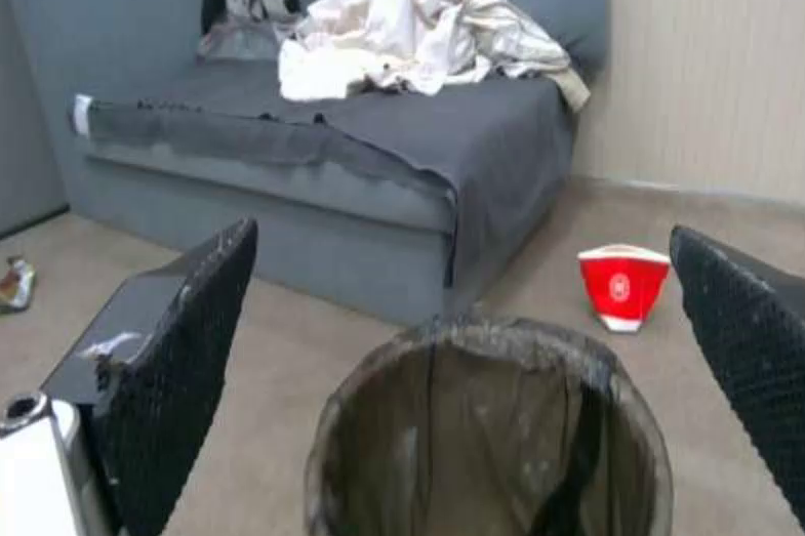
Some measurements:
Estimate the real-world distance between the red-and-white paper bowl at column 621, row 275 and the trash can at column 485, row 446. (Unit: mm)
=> 510 mm
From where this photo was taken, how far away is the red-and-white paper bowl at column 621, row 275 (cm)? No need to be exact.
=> 87 cm
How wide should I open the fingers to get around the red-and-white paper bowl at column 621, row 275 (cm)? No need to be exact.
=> 12 cm
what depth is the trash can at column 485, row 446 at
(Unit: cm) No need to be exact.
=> 47 cm
